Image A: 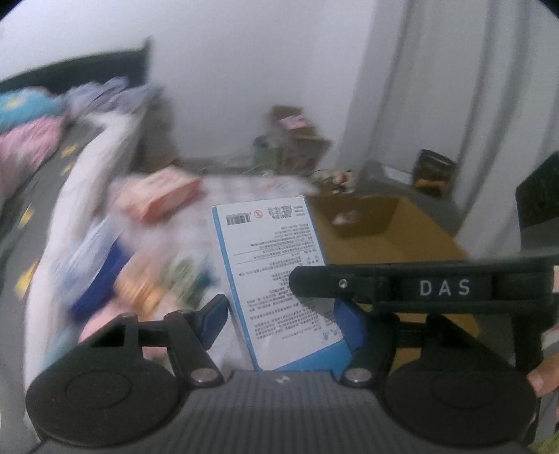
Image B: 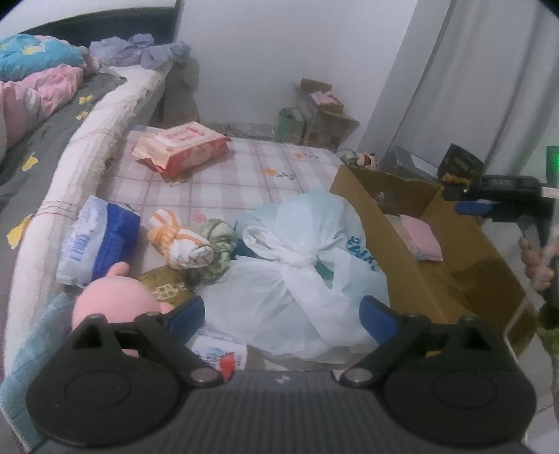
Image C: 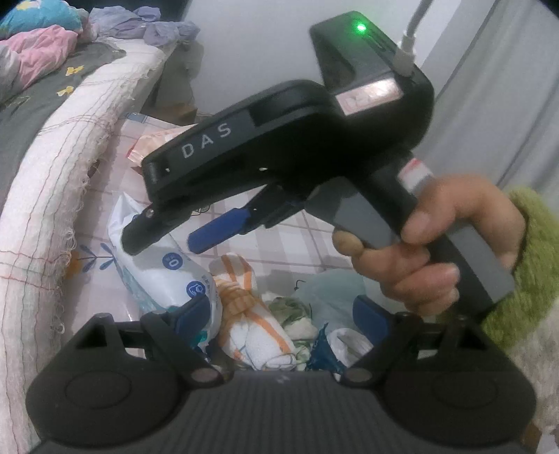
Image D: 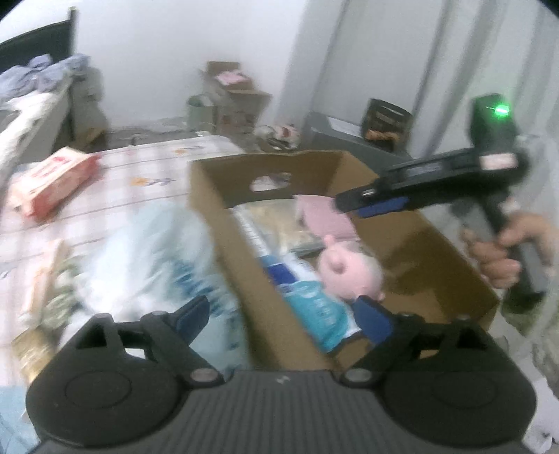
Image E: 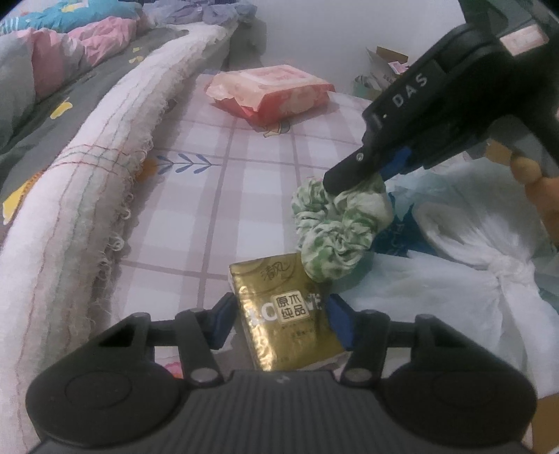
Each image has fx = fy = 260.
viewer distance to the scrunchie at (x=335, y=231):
5.5 inches
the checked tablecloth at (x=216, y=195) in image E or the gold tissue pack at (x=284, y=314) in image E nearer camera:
the gold tissue pack
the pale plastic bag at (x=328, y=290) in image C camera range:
9.5 inches
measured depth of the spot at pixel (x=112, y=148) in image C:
12.7 inches
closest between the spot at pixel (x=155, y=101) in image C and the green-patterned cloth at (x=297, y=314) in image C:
the green-patterned cloth at (x=297, y=314) in image C
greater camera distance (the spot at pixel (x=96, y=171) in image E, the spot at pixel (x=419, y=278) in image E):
the spot at pixel (x=96, y=171) in image E
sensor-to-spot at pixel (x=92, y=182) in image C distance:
10.4 inches
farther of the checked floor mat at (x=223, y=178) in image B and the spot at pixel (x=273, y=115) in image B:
the spot at pixel (x=273, y=115) in image B
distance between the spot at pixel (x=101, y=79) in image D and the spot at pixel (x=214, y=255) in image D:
72.1 inches
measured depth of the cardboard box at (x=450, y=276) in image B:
19.1 inches
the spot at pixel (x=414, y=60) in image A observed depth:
50.4 inches
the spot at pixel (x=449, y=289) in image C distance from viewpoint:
4.5 inches
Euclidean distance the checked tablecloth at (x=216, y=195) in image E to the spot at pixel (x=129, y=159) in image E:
3.5 inches
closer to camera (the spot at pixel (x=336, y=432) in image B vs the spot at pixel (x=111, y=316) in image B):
the spot at pixel (x=336, y=432) in image B
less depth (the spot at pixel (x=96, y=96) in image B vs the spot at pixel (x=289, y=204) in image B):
the spot at pixel (x=289, y=204) in image B
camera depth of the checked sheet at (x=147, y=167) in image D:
18.5 inches
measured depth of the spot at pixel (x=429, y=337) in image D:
3.1 inches
